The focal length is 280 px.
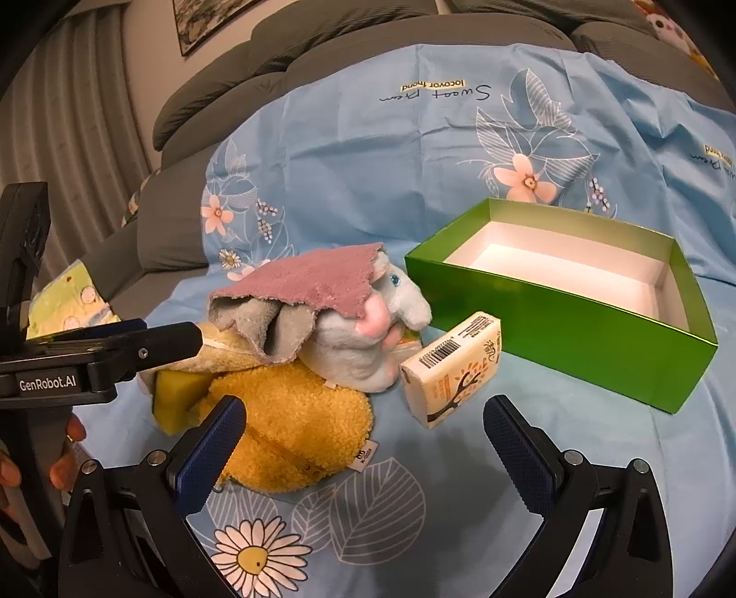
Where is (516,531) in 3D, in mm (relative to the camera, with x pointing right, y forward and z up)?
(81, 103, -117)

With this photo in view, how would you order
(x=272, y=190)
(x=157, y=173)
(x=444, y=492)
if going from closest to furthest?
(x=444, y=492) < (x=272, y=190) < (x=157, y=173)

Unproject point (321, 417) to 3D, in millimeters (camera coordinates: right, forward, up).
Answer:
(-29, 173, -67)

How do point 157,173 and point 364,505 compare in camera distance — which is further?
point 157,173

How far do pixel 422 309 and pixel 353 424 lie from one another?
90 millimetres

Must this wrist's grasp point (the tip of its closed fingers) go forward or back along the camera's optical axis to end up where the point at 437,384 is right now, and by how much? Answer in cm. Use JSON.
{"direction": "forward", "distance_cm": 2.7}

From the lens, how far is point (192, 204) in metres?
0.566

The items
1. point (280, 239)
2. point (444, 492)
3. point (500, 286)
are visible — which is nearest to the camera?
point (444, 492)

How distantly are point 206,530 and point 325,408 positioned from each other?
13.3cm

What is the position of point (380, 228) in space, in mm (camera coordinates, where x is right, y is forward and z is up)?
(23, 432, 134)

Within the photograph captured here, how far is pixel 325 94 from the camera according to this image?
1.240 ft

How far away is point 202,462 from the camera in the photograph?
6.7 cm

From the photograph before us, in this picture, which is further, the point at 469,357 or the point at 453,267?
the point at 453,267

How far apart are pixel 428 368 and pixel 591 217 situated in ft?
0.930

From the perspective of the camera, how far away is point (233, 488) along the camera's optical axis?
15.7cm

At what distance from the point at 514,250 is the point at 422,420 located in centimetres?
27.8

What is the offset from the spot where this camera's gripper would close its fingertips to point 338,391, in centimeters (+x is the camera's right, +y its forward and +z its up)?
(-2.1, 6.6, -1.8)

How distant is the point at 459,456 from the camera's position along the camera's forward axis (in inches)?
6.06

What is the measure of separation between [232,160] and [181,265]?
32.8 cm

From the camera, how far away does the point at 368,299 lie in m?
0.150

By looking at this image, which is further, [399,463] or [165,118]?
[165,118]

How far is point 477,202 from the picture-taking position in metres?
0.342

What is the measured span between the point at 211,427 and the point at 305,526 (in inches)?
4.12

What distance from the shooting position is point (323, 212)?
458 millimetres

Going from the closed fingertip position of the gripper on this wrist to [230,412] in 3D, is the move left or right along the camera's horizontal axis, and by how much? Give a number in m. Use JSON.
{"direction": "left", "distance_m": 0.051}

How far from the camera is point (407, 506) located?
0.135 meters

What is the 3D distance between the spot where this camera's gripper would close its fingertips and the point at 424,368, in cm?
4.3
